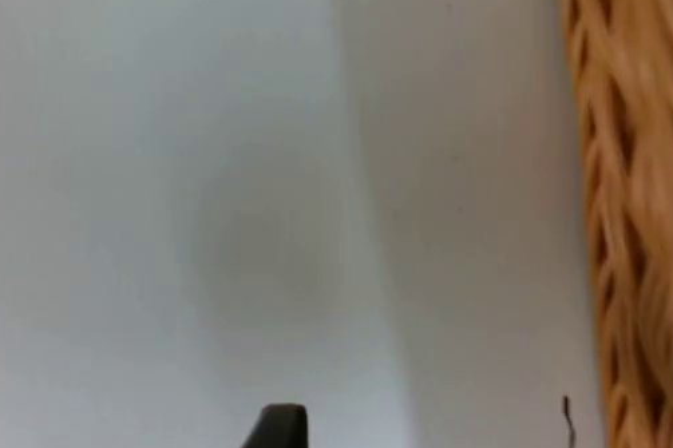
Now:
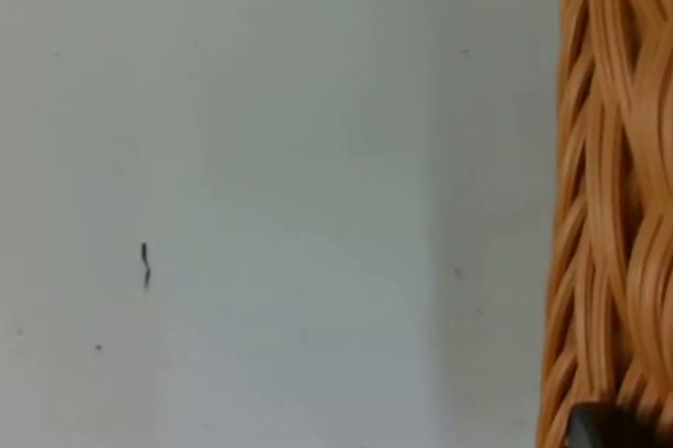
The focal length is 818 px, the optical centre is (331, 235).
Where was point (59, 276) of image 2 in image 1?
[470, 444]
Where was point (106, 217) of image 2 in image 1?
[524, 361]
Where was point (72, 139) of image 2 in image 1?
[483, 264]
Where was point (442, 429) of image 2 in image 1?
out of view
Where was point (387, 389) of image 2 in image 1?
out of view
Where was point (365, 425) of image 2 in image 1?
out of view
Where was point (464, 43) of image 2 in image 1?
out of view
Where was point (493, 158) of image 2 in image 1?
out of view
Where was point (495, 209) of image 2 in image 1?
out of view
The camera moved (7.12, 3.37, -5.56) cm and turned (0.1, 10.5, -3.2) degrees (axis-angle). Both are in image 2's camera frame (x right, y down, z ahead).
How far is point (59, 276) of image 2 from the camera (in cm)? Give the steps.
Match in image 1: (470, 444)
Lens distortion: small
With the camera's turn undone = (470, 444) rotated by (-0.1, -10.5, 3.2) degrees = (307, 446)
Parallax in x = 307 - 59 = 248 px
Pixels from centre = 307 - 331 = -24 px
Depth = (focal length · move right - pixels from centre · move ahead) / parallax = (818 · 7.12 - (-24) · (-5.56)) / 248 = (5824.16 - 133.44) / 248 = 5690.72 / 248 = 22.9 cm
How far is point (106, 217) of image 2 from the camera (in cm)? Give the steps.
Match in image 1: (524, 361)
Lens distortion: small
With the camera's turn undone = (524, 361) rotated by (-0.1, -10.5, 3.2) degrees = (364, 366)
Parallax in x = 364 - 106 = 258 px
Pixels from centre = 364 - 331 = 33 px
Depth = (focal length · move right - pixels from centre · move ahead) / parallax = (818 · 7.12 - 33 · (-5.56)) / 258 = (5824.16 - (-183.48)) / 258 = 6007.64 / 258 = 23.3 cm
